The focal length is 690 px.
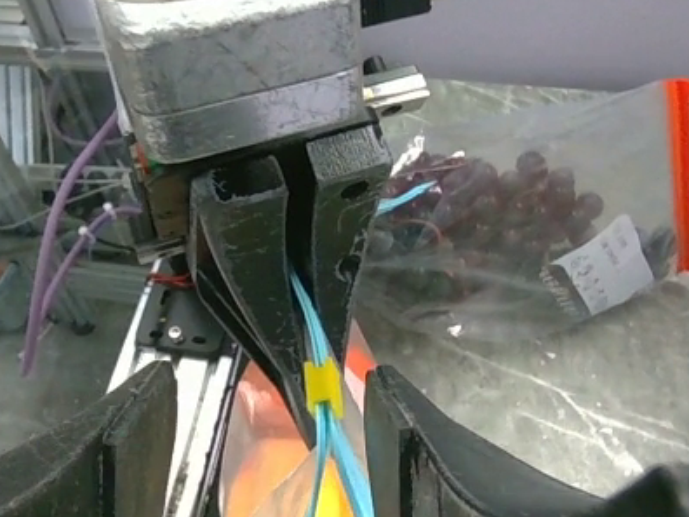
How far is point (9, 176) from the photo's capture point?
1.063 metres

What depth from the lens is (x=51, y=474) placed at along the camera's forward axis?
8.3 cm

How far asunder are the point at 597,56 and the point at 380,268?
0.402m

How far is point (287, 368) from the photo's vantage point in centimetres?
21.2

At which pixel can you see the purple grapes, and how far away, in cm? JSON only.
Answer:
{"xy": [491, 204], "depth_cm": 45.2}

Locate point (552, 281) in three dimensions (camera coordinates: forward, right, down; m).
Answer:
(0.469, 0.139, 0.016)

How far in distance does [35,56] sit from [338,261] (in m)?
0.708

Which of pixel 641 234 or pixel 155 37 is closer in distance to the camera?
pixel 155 37

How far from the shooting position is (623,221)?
1.488ft

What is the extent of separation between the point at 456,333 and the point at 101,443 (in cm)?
44.2

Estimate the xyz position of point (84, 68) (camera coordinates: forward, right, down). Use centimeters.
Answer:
(77.6, -29.9, -21.8)

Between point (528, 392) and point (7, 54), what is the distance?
0.679 meters

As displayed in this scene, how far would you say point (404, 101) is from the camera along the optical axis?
0.612 feet

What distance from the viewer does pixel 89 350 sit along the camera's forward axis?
1427 millimetres

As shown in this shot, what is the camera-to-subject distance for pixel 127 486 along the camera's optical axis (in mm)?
103

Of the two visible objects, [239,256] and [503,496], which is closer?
[503,496]

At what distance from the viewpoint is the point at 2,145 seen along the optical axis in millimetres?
1029

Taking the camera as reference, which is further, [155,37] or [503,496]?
[155,37]

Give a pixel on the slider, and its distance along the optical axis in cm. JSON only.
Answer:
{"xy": [324, 387], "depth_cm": 17.5}
